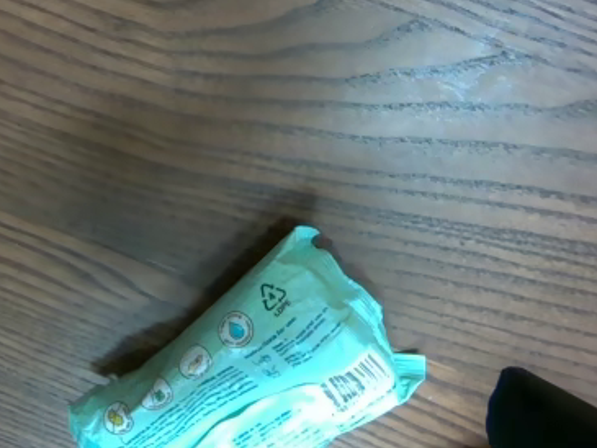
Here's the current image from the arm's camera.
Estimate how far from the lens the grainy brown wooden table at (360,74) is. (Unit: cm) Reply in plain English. In camera coordinates, the grainy brown wooden table at (360,74) has a depth of 19.6 centimetres.
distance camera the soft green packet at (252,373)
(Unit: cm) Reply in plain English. From the viewpoint of this photo, the soft green packet at (252,373) is 19.5 centimetres away.
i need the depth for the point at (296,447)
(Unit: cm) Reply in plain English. Looking through the camera, the point at (296,447) is about 20.7 centimetres away.
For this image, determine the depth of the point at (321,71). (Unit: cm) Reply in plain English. Measured from the camera, the point at (321,71) is 19.6 centimetres away.
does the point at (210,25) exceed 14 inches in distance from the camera No.
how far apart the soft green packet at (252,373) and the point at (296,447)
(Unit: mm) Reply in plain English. Measured in 3D, the distance from the soft green packet at (252,373) to the point at (296,447) is 37 millimetres.
